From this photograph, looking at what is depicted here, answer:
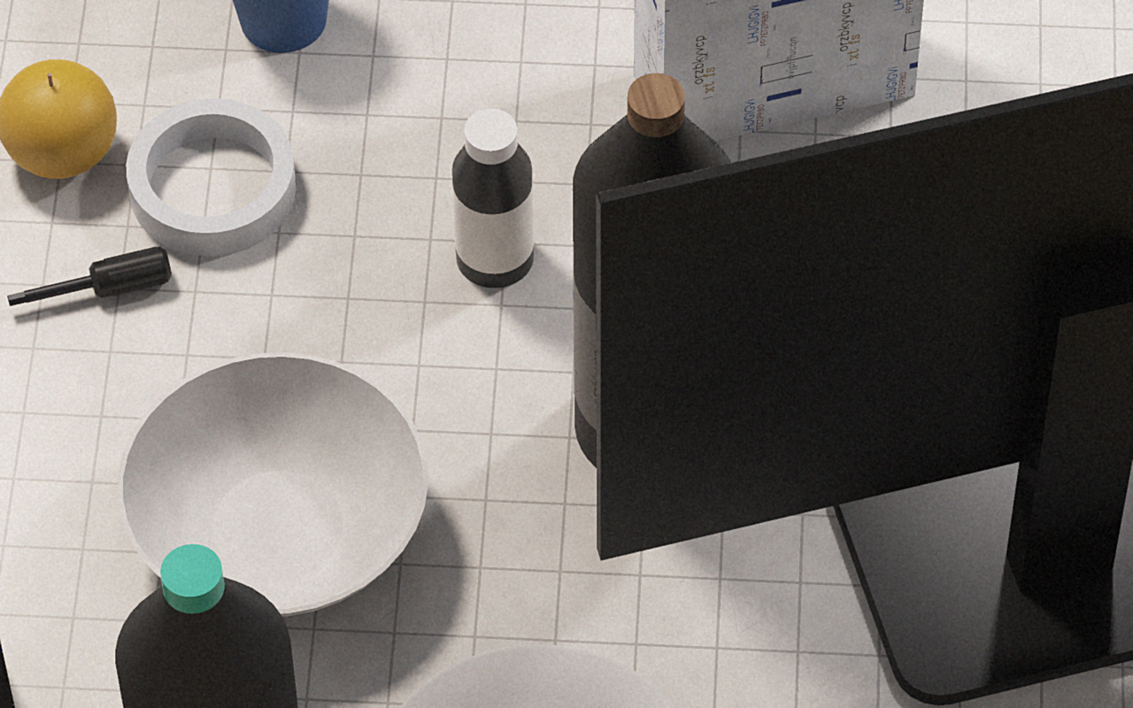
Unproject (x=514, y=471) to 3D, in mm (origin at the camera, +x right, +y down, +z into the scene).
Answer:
(-30, 67, 2583)

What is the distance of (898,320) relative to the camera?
231.1 cm

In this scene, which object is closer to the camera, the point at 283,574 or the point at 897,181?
the point at 897,181

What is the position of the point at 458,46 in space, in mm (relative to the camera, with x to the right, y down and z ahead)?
(-66, -188, 2757)

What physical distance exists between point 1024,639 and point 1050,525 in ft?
0.245

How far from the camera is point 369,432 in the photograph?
2.566 m

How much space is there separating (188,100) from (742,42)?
1.136ft

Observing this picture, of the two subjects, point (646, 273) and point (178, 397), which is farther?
point (178, 397)

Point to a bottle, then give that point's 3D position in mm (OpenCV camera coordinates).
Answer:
(493,202), at (-42, -87, 2584)

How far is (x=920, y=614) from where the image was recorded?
8.256 ft

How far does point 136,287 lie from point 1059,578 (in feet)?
1.856

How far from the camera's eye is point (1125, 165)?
7.383ft

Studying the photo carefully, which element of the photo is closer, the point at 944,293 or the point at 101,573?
the point at 944,293

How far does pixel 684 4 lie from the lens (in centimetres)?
259.6

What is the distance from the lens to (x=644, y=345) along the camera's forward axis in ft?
7.437

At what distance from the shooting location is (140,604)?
2248mm

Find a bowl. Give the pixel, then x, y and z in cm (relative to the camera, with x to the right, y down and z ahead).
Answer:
(277, 476), at (-16.5, 7.0, 257.7)

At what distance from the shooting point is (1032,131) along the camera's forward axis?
2.204m

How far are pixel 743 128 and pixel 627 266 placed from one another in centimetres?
52.0
